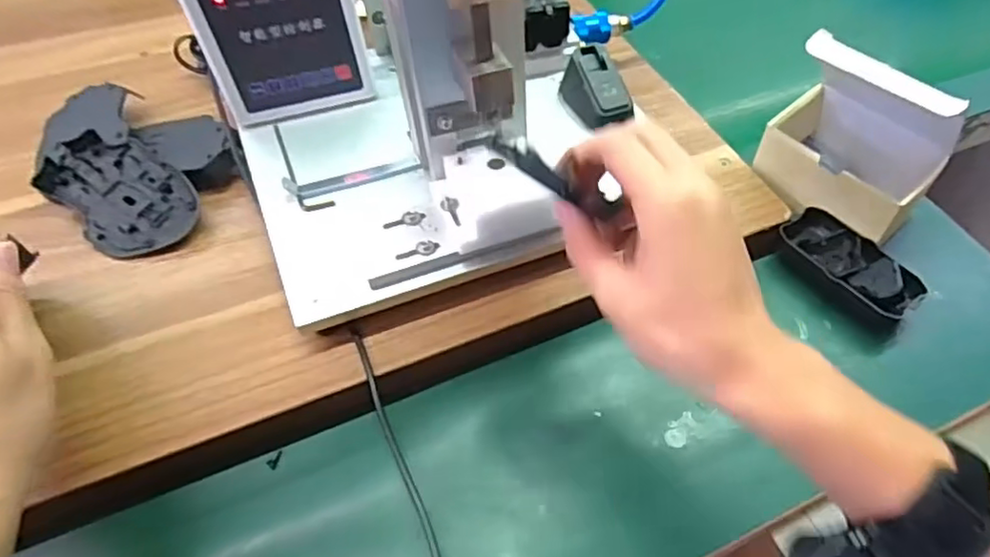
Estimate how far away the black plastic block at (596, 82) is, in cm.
51.1
